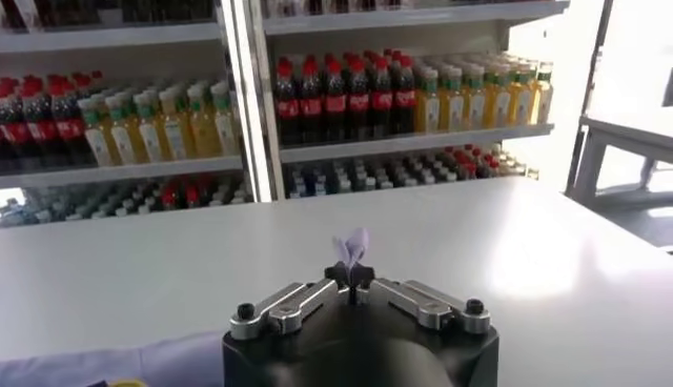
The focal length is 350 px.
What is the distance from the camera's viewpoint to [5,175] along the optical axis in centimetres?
98.6

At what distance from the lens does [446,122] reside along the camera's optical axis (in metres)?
1.08

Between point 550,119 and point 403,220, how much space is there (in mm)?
912

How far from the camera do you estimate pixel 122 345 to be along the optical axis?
0.984ft

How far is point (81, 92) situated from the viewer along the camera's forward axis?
3.312ft

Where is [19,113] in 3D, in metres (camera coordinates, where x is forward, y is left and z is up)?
(0.949, 0.880, 0.232)

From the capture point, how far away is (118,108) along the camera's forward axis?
97.4 centimetres

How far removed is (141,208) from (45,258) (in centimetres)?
67.8

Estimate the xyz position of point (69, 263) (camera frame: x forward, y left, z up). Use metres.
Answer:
(0.420, 0.329, -0.080)

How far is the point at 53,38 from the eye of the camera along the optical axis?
0.89 m

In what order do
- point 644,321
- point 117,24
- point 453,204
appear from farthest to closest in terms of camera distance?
point 117,24 > point 453,204 > point 644,321

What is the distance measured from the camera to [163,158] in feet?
3.37

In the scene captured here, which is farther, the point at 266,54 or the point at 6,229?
the point at 266,54

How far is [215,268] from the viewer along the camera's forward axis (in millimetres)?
393

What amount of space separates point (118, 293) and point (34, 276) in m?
0.13

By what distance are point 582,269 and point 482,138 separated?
798mm

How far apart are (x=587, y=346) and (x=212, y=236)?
0.41 metres

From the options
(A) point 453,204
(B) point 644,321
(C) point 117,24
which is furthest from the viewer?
(C) point 117,24

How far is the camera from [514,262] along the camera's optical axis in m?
0.37

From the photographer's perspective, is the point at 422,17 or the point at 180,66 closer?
the point at 422,17

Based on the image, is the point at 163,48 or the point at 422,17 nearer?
the point at 422,17

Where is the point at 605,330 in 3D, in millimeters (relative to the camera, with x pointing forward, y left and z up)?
(284, -217, -109)

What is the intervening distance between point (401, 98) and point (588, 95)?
1.721 ft
